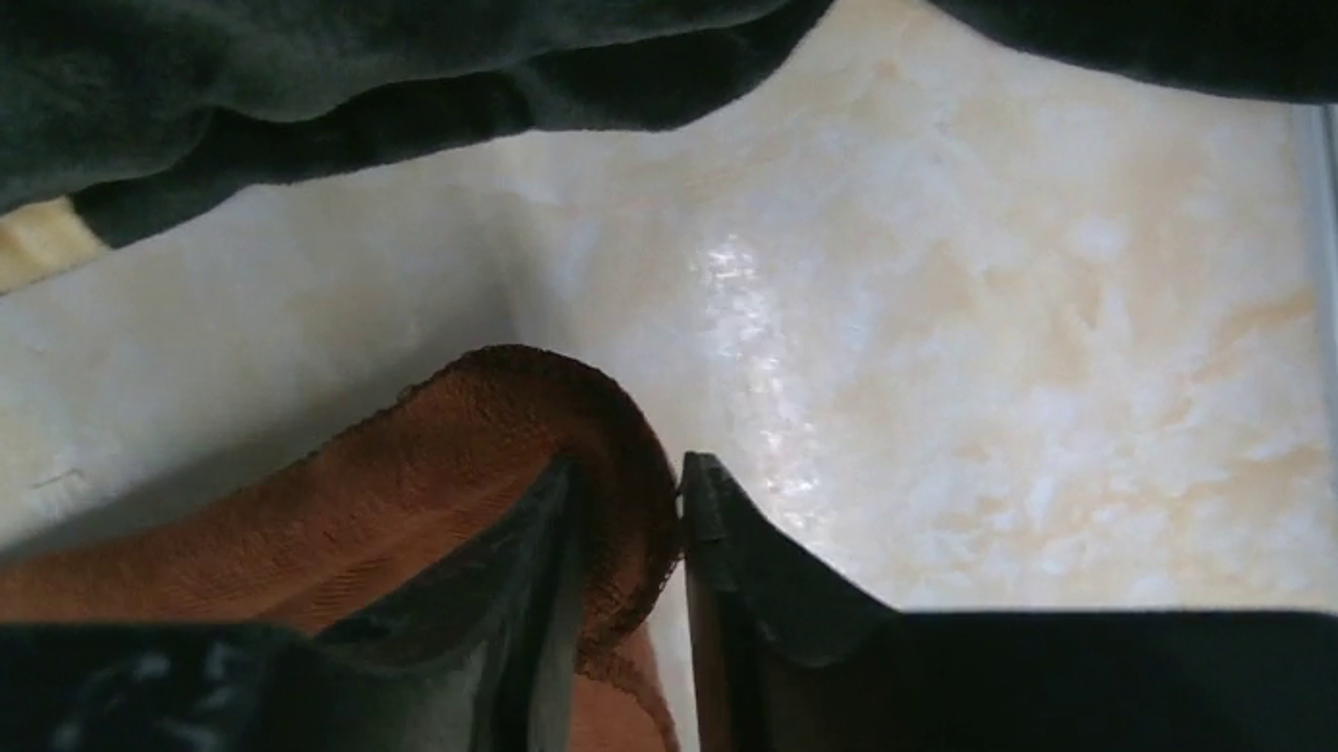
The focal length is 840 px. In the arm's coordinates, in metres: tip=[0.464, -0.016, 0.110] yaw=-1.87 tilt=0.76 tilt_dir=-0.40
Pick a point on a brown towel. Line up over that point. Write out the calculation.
Brown towel: at (319, 538)
Where the gripper would land: (637, 465)
Error right in the image ≈ -0.072 m
Error up in the image ≈ -0.029 m
Image right, in the arm's axes = (cos(yaw), sin(yaw)) = (cos(-1.87), sin(-1.87)) = (-0.295, -0.956)
Image up, in the arm's axes = (-sin(yaw), cos(yaw)) = (0.956, -0.295)
Move = error right * image right + error up * image up = -0.072 * (-0.295, -0.956) + (-0.029) * (0.956, -0.295) = (-0.006, 0.077) m
Goal = tip + move = (0.464, -0.016) + (-0.006, 0.077) = (0.458, 0.061) m
Distance to move = sqrt((-0.006)^2 + 0.077^2) = 0.077 m
Lined up to begin with (within 0.02 m)? 0.077 >= 0.02, so no
